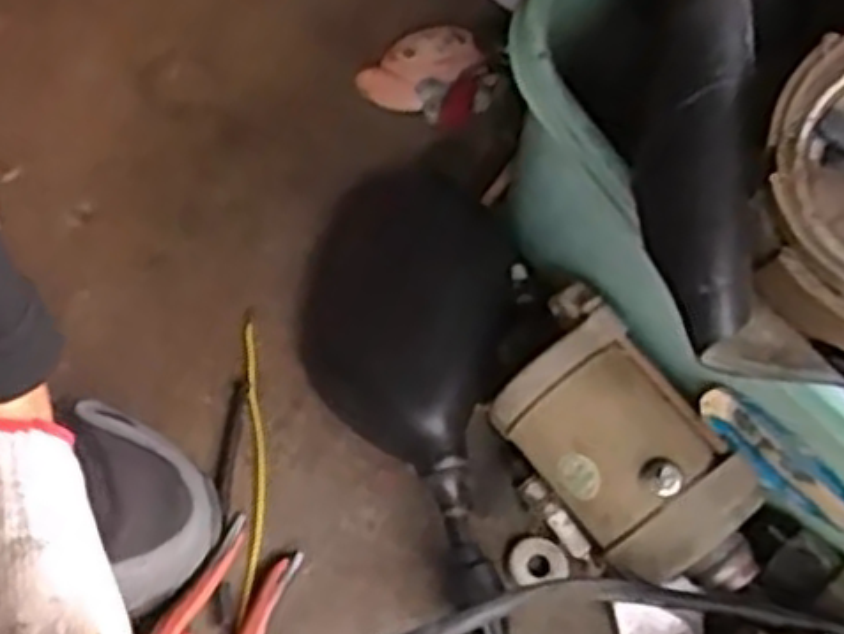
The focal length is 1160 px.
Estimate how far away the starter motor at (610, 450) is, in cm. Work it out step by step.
Opposite edges: (552, 301), (747, 521)
True size ~ 12.9 cm
Size in pixels = sqrt((747 - 552)**2 + (521 - 301)**2) = 294 px
Depth = focal length * true size / size in pixels = 1160 * 12.9 / 294 = 50.9 cm
